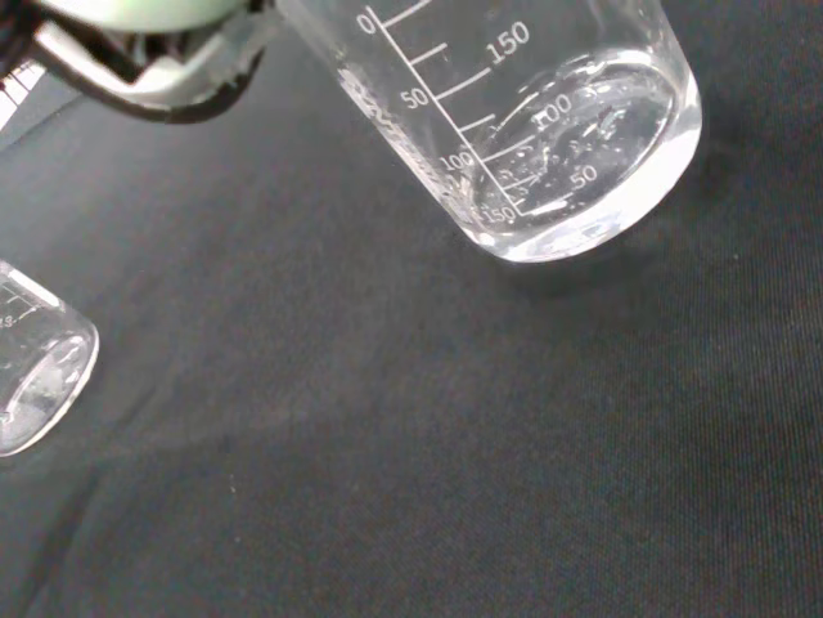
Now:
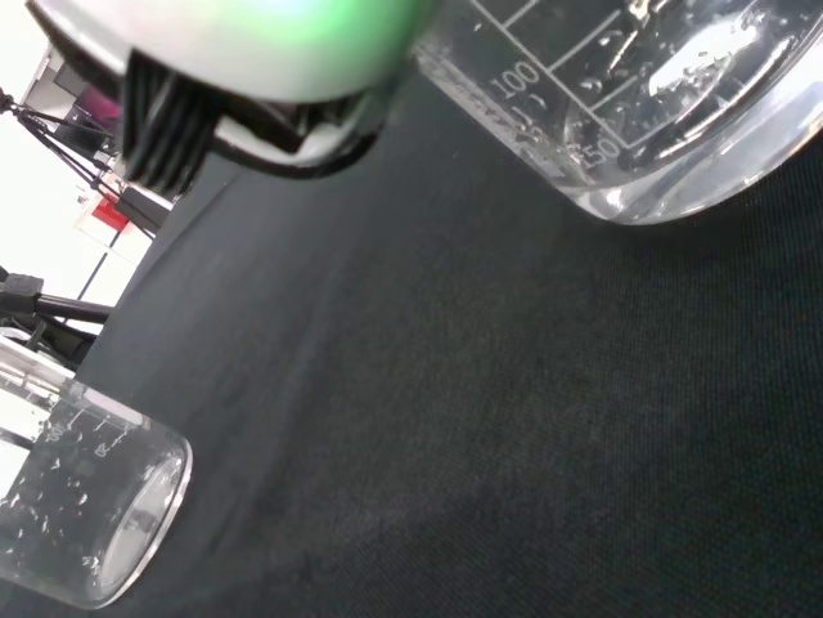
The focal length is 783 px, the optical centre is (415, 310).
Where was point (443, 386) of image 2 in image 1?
[346, 327]
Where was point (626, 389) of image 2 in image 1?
[477, 356]
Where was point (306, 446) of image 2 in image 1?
[222, 351]
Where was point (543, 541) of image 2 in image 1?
[410, 443]
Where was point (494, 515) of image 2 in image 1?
[378, 424]
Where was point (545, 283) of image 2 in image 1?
[433, 269]
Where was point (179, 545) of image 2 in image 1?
[91, 413]
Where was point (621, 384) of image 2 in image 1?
[474, 352]
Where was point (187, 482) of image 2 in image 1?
[94, 360]
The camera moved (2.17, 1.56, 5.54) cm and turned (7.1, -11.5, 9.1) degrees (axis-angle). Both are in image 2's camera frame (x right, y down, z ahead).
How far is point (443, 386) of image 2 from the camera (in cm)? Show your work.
In image 1: (346, 327)
Lens distortion: small
Without the rotation = (346, 327) rotated by (-7.1, 11.5, -9.1) degrees = (515, 423)
Parallax in x = 515 - 443 = 72 px
Pixels from centre = 515 - 415 = 100 px
Depth = (focal length · move right - pixels from centre · move ahead) / parallax = (783 · 2.17 - 100 · 5.54) / 72 = (1699.11 - 554) / 72 = 1145.11 / 72 = 15.9 cm
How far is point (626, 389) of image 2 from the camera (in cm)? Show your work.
In image 1: (477, 356)
Lens distortion: small
Without the rotation = (477, 356) rotated by (-7.1, 11.5, -9.1) degrees = (657, 434)
Parallax in y = 434 - 389 = 45 px
Pixels from centre = 434 - 310 = 124 px
Depth = (focal length · move down - pixels from centre · move ahead) / parallax = (783 · 1.56 - 124 · 5.54) / 45 = (1221.48 - 686.96) / 45 = 534.52 / 45 = 11.9 cm
